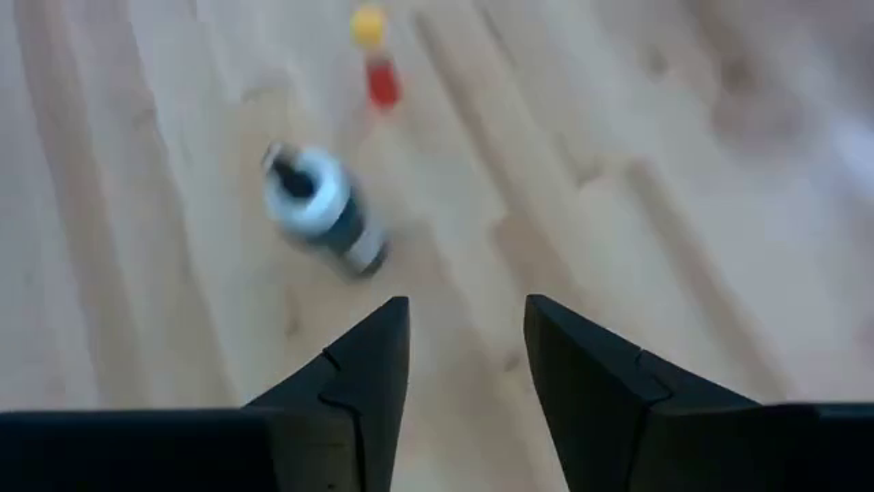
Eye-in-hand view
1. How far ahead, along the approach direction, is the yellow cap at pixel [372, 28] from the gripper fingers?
146 millimeters.
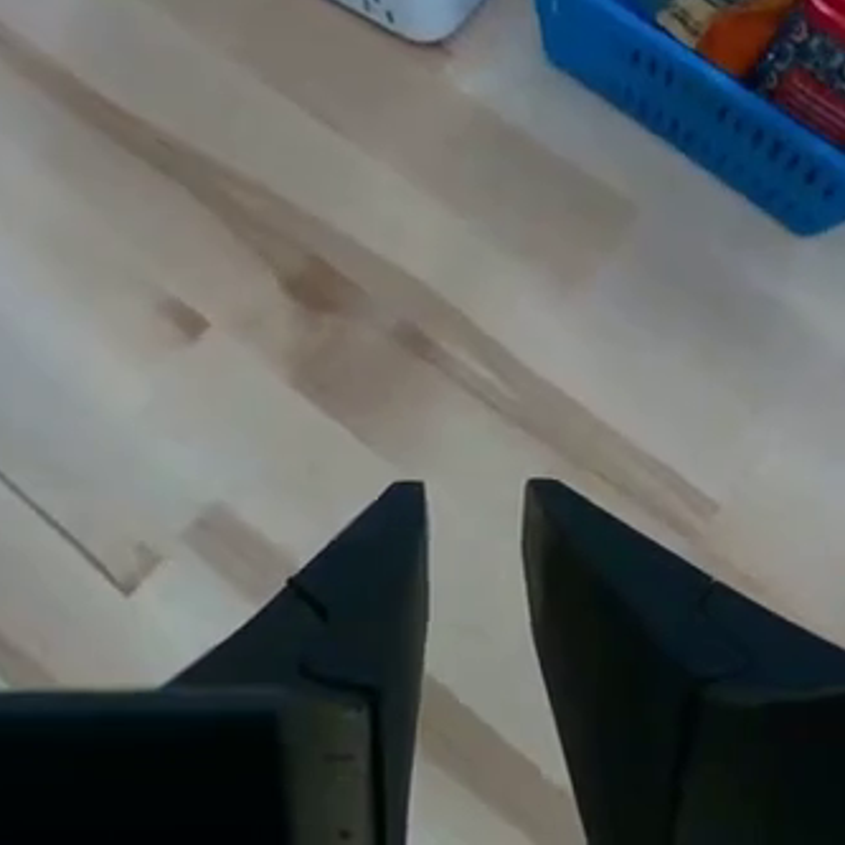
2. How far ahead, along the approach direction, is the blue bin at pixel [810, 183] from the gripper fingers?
176 millimeters.
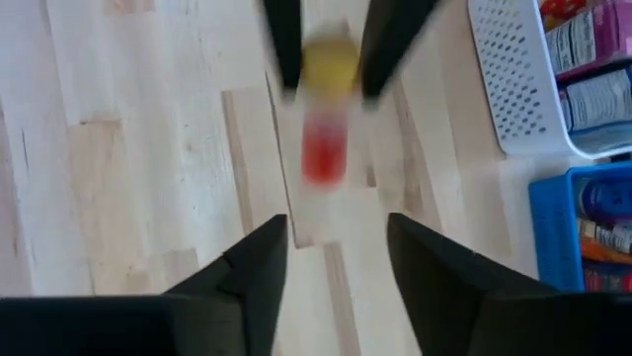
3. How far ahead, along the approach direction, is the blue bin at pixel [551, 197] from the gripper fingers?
180 millimeters.
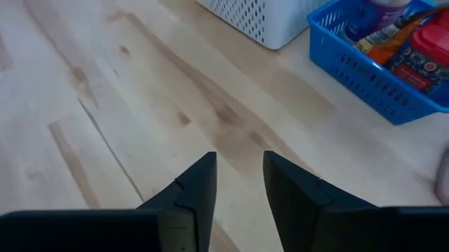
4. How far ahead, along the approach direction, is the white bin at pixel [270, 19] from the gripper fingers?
179 millimeters.
